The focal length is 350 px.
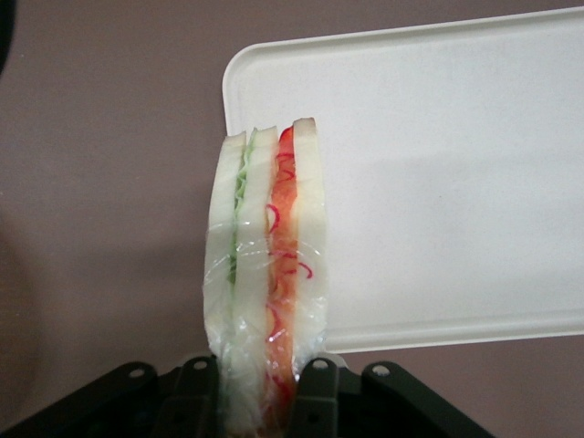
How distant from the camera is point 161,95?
0.303 m

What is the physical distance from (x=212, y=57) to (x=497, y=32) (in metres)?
0.236

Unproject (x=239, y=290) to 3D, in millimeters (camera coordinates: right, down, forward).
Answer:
(-21, 25, 134)

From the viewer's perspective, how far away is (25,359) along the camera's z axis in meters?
0.337

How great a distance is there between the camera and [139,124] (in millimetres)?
307

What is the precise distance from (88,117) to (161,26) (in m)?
0.101

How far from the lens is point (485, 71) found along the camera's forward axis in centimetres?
29.1

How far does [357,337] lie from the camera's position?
31.9 cm

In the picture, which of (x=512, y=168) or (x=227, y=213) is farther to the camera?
(x=512, y=168)

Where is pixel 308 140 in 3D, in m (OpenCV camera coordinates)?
(0.007, -0.040, 0.170)

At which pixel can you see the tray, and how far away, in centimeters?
(438, 182), 30.3 centimeters

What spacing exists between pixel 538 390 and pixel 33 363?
1.560ft

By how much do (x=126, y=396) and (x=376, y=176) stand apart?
0.823ft

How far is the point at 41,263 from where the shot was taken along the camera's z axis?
32.5 centimetres

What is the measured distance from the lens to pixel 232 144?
0.184 m

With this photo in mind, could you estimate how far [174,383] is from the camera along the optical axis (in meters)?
0.107

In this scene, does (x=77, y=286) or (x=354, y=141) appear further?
(x=77, y=286)
